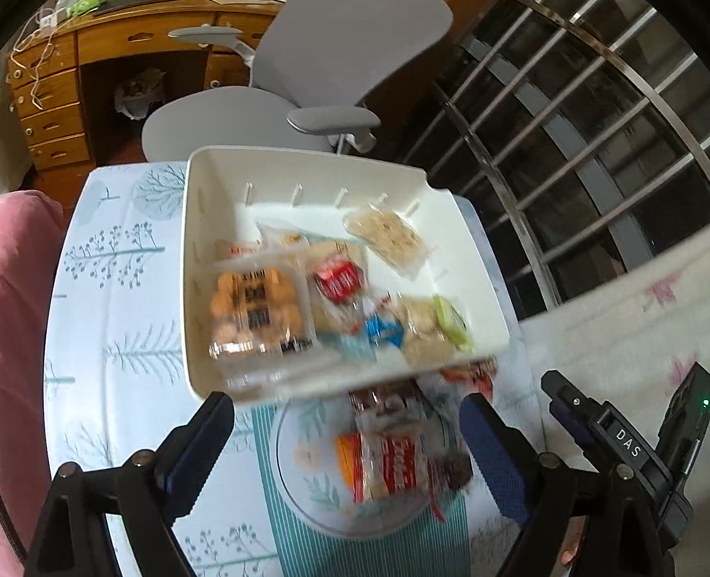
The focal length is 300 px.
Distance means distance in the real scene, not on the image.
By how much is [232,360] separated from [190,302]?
54mm

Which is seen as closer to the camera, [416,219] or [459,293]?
[459,293]

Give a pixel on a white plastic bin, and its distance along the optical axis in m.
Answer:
[217, 202], 0.315 m

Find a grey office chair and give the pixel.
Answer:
[345, 40]

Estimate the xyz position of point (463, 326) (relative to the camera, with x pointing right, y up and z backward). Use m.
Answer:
(0.133, -0.044, -0.354)

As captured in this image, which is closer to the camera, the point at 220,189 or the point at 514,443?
the point at 514,443

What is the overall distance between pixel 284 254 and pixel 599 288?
0.406 meters

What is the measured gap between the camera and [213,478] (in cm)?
21.0

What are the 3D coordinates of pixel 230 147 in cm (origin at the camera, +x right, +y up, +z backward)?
(-12.3, 14.5, -26.6)

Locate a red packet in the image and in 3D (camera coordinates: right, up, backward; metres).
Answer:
(340, 281), at (-0.013, 0.007, -0.284)

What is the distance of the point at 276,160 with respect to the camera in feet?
0.985

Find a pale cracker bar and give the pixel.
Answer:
[389, 237]

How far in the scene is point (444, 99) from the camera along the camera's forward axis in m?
0.664

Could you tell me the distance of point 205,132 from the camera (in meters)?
0.625

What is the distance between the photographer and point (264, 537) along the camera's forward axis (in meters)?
0.200

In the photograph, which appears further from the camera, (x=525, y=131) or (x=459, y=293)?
(x=525, y=131)

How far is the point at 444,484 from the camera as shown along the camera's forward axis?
283 mm

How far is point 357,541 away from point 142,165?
524 millimetres

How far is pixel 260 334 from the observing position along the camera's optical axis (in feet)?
0.701

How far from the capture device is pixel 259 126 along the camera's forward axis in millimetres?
700

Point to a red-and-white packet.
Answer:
[389,463]

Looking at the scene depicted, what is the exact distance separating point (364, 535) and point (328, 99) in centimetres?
82.9
